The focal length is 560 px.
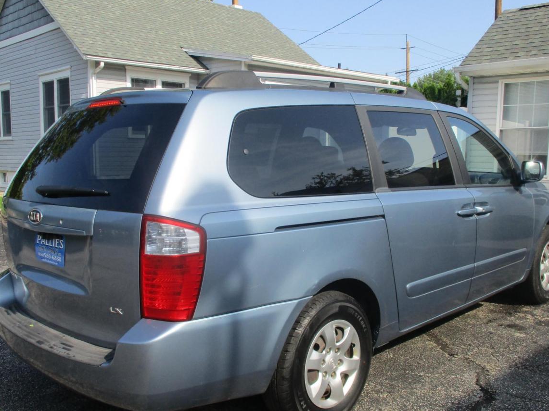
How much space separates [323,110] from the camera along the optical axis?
324cm

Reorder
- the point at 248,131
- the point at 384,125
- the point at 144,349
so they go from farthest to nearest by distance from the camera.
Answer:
the point at 384,125, the point at 248,131, the point at 144,349

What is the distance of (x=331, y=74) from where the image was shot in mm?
17385

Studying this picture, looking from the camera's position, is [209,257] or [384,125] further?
[384,125]

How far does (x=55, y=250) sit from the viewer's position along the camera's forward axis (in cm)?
281

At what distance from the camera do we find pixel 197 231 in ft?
7.94

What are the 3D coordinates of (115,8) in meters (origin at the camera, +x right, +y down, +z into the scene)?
(-4.35, -5.37, 15.59)

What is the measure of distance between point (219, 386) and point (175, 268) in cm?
60

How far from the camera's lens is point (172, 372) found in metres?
2.37

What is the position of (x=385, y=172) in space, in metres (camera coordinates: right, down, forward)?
(0.68, -0.20, 3.43)

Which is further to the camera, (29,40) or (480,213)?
(29,40)

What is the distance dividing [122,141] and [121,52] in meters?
11.3

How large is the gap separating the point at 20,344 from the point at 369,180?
6.87 ft

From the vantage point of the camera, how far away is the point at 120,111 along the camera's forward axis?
115 inches

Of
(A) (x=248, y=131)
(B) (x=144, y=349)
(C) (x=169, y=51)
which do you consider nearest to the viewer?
(B) (x=144, y=349)

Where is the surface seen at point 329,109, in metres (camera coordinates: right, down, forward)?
(0.32, -0.56, 3.27)

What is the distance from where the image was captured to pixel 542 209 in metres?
4.94

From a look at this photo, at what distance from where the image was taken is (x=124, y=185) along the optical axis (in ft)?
8.39

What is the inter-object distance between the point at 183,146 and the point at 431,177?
76.7 inches

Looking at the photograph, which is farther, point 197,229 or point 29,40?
point 29,40

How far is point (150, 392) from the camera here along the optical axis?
2368 millimetres

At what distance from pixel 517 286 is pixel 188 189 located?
12.6ft

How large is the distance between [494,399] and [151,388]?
2099 millimetres
